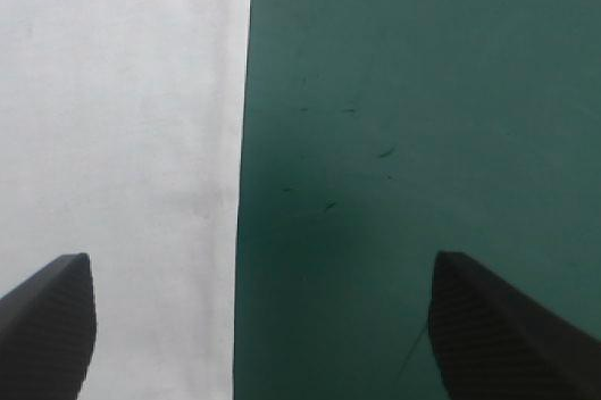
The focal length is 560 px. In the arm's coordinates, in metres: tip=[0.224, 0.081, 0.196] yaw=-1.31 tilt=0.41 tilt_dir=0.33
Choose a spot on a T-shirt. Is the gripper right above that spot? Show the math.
T-shirt: at (60, 92)
Where the gripper would land: (262, 234)
Gap right in the image: about -0.087 m
Gap up in the image: about 0.059 m
Image right, in the arm's axes = (cos(yaw), sin(yaw)) = (cos(-1.31), sin(-1.31)) = (0.258, -0.966)
Image up, in the arm's axes = (-sin(yaw), cos(yaw)) = (0.966, 0.258)
Move = gap right * image right + gap up * image up = -0.087 * (0.258, -0.966) + 0.059 * (0.966, 0.258) = (0.035, 0.099) m
Goal = tip + move = (0.224, 0.081) + (0.035, 0.099) = (0.259, 0.180) m
Distance to move = sqrt(0.035^2 + 0.099^2) = 0.105 m
Lined up (within 0.02 m)? 0.105 >= 0.02, so no
